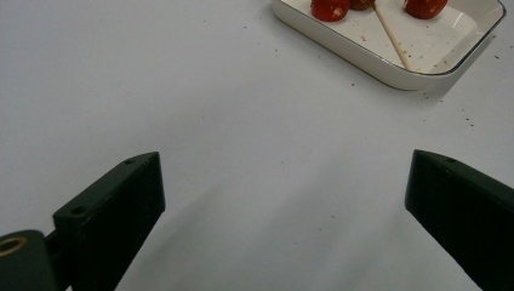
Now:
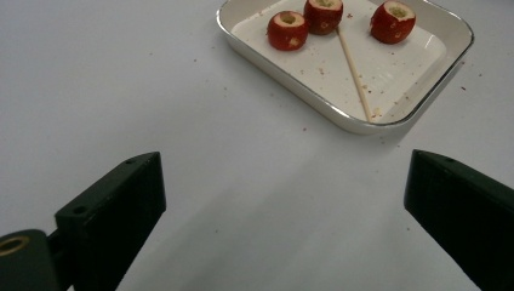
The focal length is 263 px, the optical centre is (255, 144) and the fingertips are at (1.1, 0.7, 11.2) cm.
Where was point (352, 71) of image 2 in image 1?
[391, 39]
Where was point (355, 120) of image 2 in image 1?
[402, 70]
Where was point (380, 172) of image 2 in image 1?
[426, 121]
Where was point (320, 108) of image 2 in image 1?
[367, 65]
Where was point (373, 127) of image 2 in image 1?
[419, 77]
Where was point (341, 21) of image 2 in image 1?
out of view
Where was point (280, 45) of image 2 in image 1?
[324, 15]
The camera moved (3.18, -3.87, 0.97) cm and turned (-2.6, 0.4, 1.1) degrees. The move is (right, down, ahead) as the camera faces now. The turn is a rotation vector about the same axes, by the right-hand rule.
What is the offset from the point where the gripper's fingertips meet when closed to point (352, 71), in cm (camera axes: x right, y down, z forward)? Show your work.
In image 1: (391, 39)
Lens distortion: small
With the camera's turn undone = (391, 39) rotated by (2.6, -0.4, -1.1) degrees = (389, 23)
Disparity in y = 23 − 71 = -48 px
Pixels from centre = 23 − 144 = -121 px
Depth = (focal length × move down − pixels from centre × move ahead) ÷ disparity = (263 × (-3.87) − (-121) × 0.97) ÷ (-48) = (-1017.81 − (-117.37)) ÷ (-48) = -900.44 ÷ (-48) = 18.8 cm
Right of the camera = (x − centre x) × depth ÷ focal length = (352 − 255) × 18.8 ÷ 263 = 6.9 cm
Down from the camera = (y − centre y) × depth ÷ focal length = (71 − 144) × 18.8 ÷ 263 = -5.2 cm
From the fingertips = (right, down, depth) − fingertips = (6.9, -5.2, 18.8) − (1.1, 0.7, 11.2) = (5.8, -5.9, 7.6) cm
Between the fingers? no
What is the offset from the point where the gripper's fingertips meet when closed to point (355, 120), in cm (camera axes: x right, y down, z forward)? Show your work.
In image 1: (402, 70)
Lens distortion: small
With the camera's turn undone = (402, 70) rotated by (2.6, -0.4, -1.1) degrees = (400, 54)
Disparity in y = 54 − 120 = -66 px
Pixels from centre = 54 − 144 = -90 px
Depth = (focal length × move down − pixels from centre × move ahead) ÷ disparity = (263 × (-3.87) − (-90) × 0.97) ÷ (-66) = (-1017.81 − (-87.3)) ÷ (-66) = -930.51 ÷ (-66) = 14.1 cm
Right of the camera = (x − centre x) × depth ÷ focal length = (355 − 255) × 14.1 ÷ 263 = 5.4 cm
Down from the camera = (y − centre y) × depth ÷ focal length = (120 − 144) × 14.1 ÷ 263 = -1.3 cm
From the fingertips = (right, down, depth) − fingertips = (5.4, -1.3, 14.1) − (1.1, 0.7, 11.2) = (4.3, -2.0, 2.9) cm
Between the fingers? no
